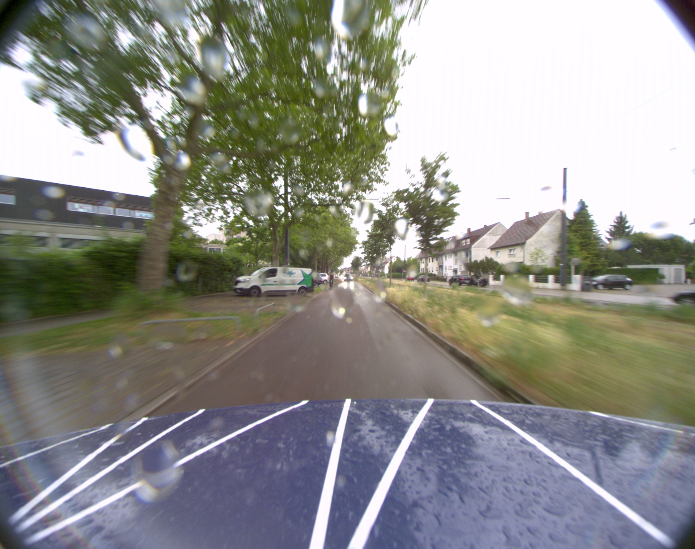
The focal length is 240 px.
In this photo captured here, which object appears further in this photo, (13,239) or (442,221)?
(13,239)

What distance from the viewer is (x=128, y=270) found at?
9849 mm

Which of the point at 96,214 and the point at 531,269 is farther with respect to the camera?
the point at 96,214

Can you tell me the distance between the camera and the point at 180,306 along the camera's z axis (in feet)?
23.3

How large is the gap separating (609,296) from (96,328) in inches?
1160

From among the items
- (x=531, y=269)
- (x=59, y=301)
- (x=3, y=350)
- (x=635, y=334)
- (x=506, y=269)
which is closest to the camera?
(x=3, y=350)

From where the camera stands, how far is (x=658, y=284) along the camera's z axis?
35066mm

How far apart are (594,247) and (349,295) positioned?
33991 mm

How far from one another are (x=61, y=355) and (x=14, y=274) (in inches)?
164

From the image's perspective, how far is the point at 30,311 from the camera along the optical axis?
22.4 feet

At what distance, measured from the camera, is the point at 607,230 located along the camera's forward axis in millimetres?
54779

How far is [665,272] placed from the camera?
3585 cm

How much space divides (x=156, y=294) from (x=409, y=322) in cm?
742

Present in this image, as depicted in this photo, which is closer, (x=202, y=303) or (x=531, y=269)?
(x=202, y=303)

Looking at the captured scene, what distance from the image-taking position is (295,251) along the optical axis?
36522 mm

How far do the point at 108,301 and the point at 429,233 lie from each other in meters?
12.3

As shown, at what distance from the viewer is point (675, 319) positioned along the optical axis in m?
8.01

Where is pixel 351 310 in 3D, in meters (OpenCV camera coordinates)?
(0.11, 1.49, 11.12)

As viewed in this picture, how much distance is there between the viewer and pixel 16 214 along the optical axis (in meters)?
28.5

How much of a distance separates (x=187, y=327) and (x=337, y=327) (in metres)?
4.03

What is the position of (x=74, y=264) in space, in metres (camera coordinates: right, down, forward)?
(-9.44, -0.44, 8.42)

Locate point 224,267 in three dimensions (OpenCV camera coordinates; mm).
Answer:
(-8926, -700, 17489)

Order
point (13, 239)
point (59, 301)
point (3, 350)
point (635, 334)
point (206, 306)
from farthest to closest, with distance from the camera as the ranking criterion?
1. point (13, 239)
2. point (206, 306)
3. point (59, 301)
4. point (635, 334)
5. point (3, 350)
